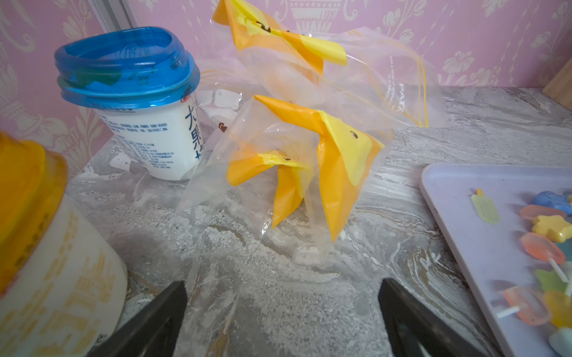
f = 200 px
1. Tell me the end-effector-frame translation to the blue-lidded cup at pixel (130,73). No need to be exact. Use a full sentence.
Shift 10 cm to the left, 8 cm up and 9 cm forward.
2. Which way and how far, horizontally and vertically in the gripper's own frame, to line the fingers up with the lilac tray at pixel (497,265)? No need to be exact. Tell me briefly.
Go 17 cm to the right and 4 cm down.
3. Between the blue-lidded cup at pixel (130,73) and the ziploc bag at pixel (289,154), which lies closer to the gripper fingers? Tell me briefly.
Go with the ziploc bag.
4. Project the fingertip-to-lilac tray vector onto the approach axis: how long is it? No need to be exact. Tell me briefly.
It's 5 cm.
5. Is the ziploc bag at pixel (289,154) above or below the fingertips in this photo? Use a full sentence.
The ziploc bag at pixel (289,154) appears above the fingertips in the photo.
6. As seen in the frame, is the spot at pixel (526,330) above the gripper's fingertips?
No.
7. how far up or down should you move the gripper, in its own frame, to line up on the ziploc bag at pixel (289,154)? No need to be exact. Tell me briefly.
You'd move 3 cm up.
